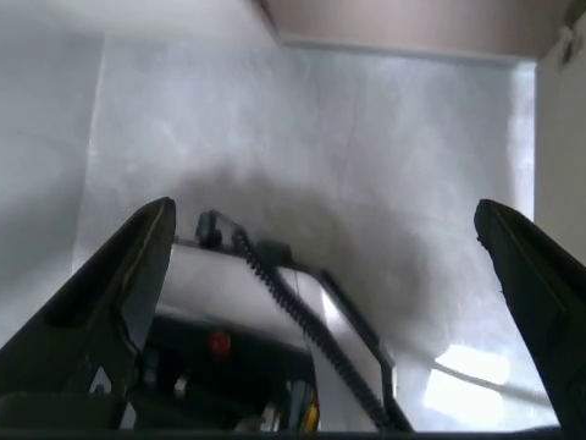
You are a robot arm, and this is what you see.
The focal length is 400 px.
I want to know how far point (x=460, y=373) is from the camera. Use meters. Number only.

0.682

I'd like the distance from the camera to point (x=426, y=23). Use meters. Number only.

0.549

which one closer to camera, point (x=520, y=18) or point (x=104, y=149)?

point (x=520, y=18)

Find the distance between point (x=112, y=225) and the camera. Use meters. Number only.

0.850

